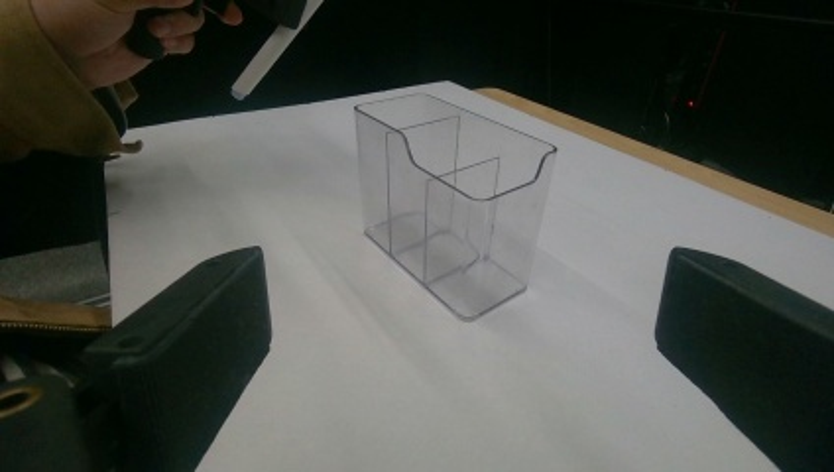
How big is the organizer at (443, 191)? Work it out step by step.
True size ≈ 12.1 cm
Edges: (422, 284), (460, 109)
Size in the image = sqrt((460 - 422)^2 + (284 - 109)^2) = 179 px
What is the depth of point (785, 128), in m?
1.726
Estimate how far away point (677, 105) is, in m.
1.979
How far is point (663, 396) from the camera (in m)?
0.224
